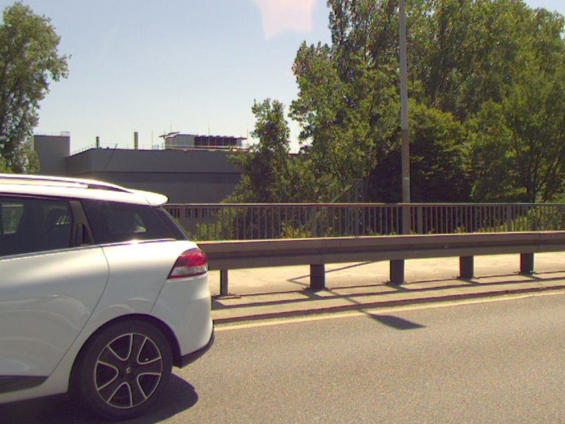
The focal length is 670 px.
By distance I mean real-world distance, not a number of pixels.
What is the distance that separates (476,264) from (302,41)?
218 feet

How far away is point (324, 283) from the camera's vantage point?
28.3 feet

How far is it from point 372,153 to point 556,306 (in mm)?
38694

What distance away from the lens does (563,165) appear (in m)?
44.9

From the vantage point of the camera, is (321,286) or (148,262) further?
(321,286)

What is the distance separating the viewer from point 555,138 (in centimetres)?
4379

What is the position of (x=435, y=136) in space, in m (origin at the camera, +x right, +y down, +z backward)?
(10.74, -5.13, -46.93)

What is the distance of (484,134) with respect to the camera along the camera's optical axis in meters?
46.1

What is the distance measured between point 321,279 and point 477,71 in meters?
58.0

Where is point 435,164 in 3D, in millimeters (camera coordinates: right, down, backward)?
(10536, -3173, -46343)

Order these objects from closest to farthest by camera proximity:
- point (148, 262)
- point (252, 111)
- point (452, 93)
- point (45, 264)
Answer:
point (45, 264) → point (148, 262) → point (252, 111) → point (452, 93)

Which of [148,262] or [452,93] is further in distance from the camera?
[452,93]

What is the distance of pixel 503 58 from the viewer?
6950cm

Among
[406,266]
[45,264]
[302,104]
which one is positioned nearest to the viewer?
[45,264]

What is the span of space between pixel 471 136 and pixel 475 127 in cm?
516

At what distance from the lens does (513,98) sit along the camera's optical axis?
145ft

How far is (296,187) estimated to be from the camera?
142 ft

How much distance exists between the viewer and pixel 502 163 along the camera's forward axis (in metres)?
43.2

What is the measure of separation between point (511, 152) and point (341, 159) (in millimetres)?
12693

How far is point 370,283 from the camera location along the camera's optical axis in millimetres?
8700

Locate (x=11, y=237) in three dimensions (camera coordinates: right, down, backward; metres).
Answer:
(-1.57, 0.14, -3.84)

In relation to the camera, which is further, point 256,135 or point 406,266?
point 256,135

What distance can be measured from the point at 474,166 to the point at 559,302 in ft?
150
